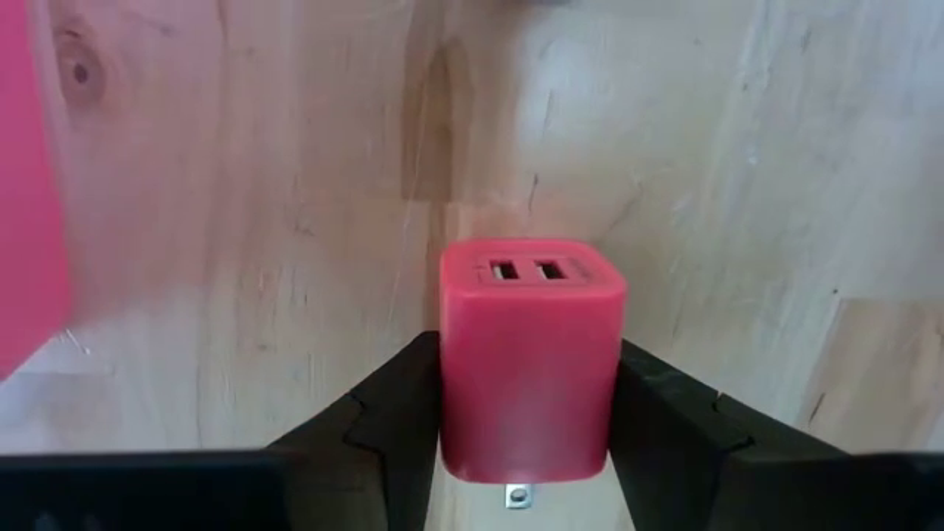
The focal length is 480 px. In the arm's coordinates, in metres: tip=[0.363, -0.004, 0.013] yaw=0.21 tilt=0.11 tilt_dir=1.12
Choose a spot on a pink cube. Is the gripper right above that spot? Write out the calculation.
Pink cube: pixel (533, 368)
Where the gripper would land: (519, 353)
Gap right in the picture ≈ -0.001 m
Gap up in the picture ≈ 0.008 m (measured in the arm's xy plane; from this camera angle, the point appears below the landing spot)
Picture right, in the arm's axes = (cos(yaw), sin(yaw)) = (cos(0.21), sin(0.21)) = (0.978, 0.208)
Picture up, in the arm's axes = (-sin(yaw), cos(yaw)) = (-0.208, 0.978)
Move = gap right * picture right + gap up * picture up = -0.001 * (0.978, 0.208) + 0.008 * (-0.208, 0.978) = (-0.003, 0.008) m
Goal = tip + move = (0.363, -0.004) + (-0.003, 0.008) = (0.360, 0.004) m
Length of the move = sqrt((-0.003)^2 + 0.008^2) = 0.009 m
Lined up (within 0.02 m)? 0.009 < 0.02, so yes
